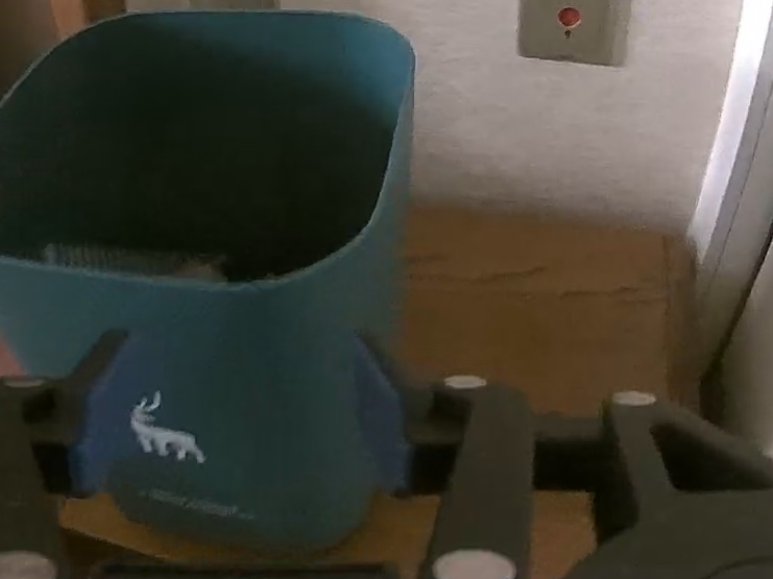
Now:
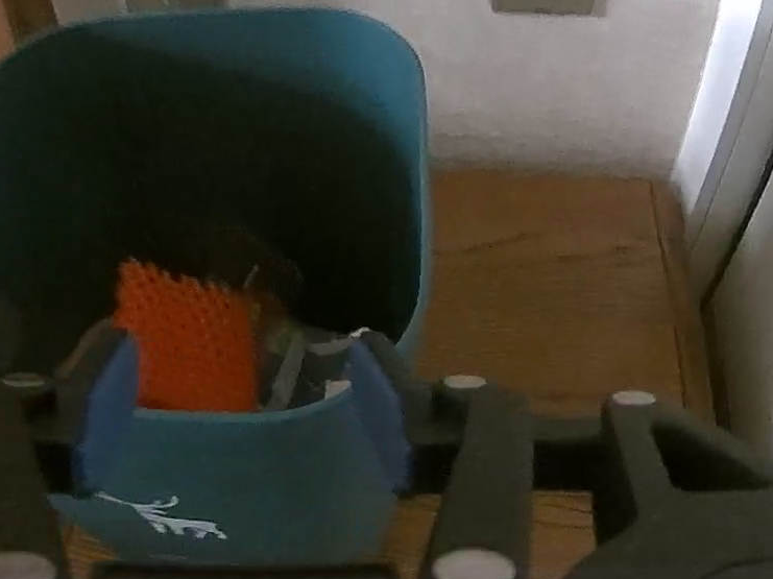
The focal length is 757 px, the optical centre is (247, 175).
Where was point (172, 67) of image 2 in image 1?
[215, 60]
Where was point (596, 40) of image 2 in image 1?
[614, 90]
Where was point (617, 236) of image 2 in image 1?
[625, 278]
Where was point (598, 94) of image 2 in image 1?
[617, 143]
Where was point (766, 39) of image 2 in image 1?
[769, 89]
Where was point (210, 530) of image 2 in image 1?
[186, 439]
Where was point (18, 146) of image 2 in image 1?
[76, 111]
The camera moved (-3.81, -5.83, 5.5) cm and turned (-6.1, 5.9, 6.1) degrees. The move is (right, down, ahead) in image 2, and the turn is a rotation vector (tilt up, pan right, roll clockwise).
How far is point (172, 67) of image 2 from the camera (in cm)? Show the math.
Match in image 1: (215, 60)
Lens distortion: small
With the camera's turn undone = (215, 60) rotated by (6.1, -5.9, -6.1) degrees = (118, -17)
Parallax in y = -17 − 67 = -84 px
Pixels from centre = -17 − 175 = -192 px
Depth = (focal length × move down − pixels from centre × move ahead) / parallax = (757 × (-5.83) − (-192) × 5.5) / (-84) = (-4413.31 − (-1056)) / (-84) = -3357.31 / (-84) = 40.0 cm
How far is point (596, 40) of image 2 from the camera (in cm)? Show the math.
Match in image 1: (614, 90)
Lens distortion: too large to triangulate
Depth ≈ 54.8 cm
